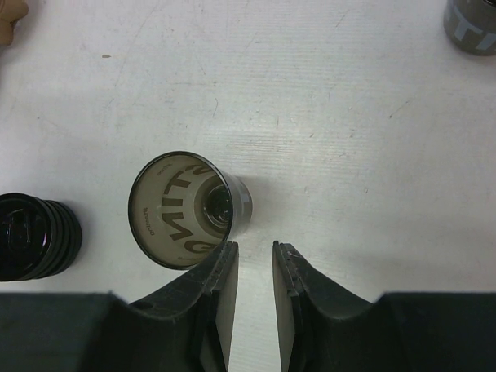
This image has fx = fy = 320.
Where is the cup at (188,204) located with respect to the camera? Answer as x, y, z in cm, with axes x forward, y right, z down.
31.7, -6.7, 1.0
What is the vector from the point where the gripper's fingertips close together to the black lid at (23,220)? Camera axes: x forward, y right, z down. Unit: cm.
19.6, -25.0, 1.0
